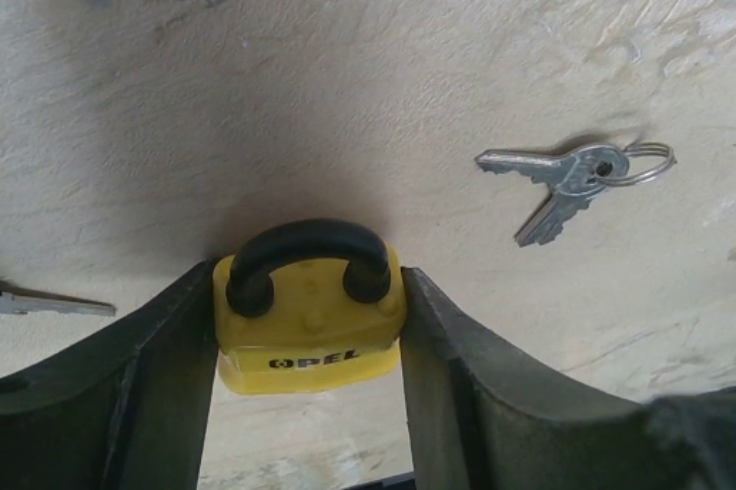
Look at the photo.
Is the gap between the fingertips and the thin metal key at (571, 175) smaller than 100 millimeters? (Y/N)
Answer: Y
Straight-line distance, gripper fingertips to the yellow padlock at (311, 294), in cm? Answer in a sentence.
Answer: Measured at the fingertips, my distance to the yellow padlock at (311, 294) is 2.0 centimeters.
